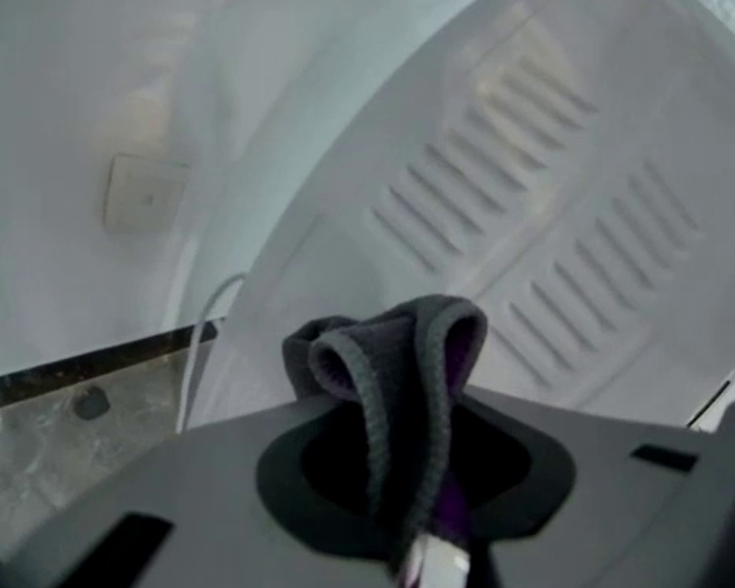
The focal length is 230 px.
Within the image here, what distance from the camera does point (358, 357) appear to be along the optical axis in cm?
7.1

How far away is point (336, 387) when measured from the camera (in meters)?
0.08

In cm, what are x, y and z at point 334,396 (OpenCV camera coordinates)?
(-1.2, 3.6, 8.2)

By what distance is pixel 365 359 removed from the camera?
0.07 meters

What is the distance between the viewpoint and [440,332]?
0.245 ft

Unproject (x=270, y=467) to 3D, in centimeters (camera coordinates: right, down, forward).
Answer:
(-3.0, 5.2, 6.3)

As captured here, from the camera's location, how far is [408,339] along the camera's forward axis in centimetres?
8.0

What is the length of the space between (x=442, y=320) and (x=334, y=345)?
36 mm

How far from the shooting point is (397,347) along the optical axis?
0.08 metres

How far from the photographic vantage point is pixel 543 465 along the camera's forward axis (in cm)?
4.8

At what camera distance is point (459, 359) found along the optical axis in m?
0.08

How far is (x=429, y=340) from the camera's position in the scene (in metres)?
0.07

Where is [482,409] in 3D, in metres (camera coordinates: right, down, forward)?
(0.036, 0.039, 0.068)
